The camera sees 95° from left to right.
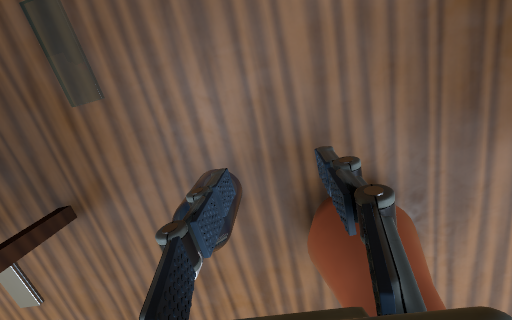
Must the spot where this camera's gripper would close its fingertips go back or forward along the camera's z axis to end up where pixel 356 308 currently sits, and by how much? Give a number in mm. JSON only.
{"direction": "back", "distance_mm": 122}

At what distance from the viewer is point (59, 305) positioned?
48.4 centimetres

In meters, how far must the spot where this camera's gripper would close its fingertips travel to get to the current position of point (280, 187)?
0.184

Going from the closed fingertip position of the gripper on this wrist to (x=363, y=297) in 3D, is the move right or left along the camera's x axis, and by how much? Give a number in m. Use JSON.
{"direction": "right", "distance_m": 0.085}

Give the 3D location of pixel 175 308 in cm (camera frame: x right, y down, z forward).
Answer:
(-2.9, 5.4, 8.6)

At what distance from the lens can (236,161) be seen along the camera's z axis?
0.341 meters

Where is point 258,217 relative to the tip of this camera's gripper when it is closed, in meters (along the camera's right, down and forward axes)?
(-0.008, 0.074, 0.202)

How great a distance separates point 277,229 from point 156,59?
29.9cm

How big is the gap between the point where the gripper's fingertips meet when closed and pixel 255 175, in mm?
178

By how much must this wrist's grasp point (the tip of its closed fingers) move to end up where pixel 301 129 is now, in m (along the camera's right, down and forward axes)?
(0.049, -0.058, 0.148)

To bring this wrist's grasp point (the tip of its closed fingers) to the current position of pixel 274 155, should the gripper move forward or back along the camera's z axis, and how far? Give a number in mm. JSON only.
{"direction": "forward", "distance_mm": 164}

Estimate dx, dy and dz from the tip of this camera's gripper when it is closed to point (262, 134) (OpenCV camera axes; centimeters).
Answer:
(-0.3, -5.2, 15.5)

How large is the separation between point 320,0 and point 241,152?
0.206 m

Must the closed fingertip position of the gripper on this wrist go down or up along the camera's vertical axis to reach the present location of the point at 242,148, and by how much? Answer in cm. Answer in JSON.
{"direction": "up", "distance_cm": 3.3}

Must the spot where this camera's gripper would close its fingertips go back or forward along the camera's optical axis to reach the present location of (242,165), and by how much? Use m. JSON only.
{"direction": "forward", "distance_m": 0.173}

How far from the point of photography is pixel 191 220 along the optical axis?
123mm

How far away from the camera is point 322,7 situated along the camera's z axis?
26.7 centimetres

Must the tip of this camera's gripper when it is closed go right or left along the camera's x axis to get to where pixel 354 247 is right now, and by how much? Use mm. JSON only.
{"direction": "right", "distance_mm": 92}

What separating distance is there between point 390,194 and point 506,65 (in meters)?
0.316

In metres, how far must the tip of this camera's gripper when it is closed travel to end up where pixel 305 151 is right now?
0.171
